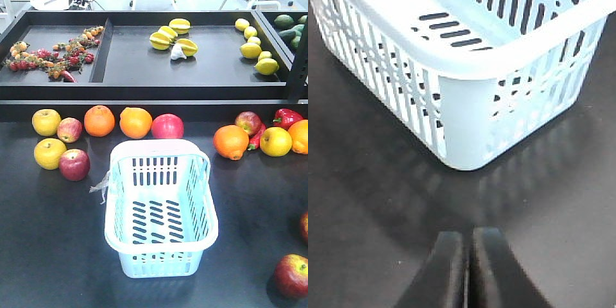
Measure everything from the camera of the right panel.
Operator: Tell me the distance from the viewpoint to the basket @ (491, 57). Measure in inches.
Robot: 12.6 inches
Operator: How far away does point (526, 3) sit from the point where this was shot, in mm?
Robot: 540 millimetres
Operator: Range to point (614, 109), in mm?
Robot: 494 millimetres
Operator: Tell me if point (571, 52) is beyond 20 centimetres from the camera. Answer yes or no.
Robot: yes
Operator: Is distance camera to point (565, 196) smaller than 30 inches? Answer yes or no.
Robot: yes
